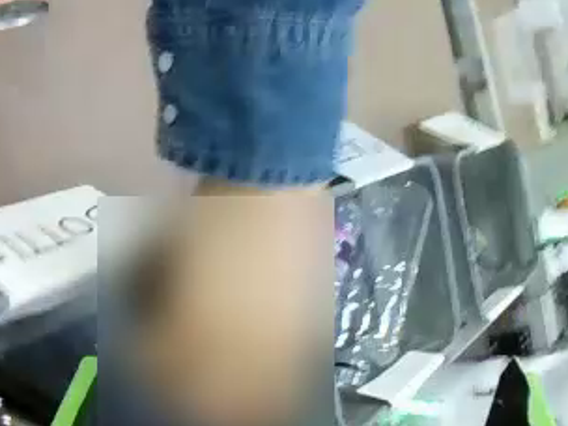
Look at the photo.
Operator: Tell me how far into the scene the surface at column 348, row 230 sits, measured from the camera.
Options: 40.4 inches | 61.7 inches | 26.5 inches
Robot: 26.5 inches
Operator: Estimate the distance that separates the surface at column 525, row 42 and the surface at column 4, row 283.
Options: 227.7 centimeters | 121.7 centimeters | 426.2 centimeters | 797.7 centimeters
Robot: 227.7 centimeters
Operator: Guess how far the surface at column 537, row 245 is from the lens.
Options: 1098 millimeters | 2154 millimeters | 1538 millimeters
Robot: 1098 millimeters
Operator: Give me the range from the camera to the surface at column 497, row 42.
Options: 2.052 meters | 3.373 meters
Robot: 2.052 meters
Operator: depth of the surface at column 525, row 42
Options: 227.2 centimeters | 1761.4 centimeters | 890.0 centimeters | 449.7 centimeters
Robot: 227.2 centimeters
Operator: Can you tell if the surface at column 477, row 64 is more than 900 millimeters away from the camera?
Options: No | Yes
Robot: Yes
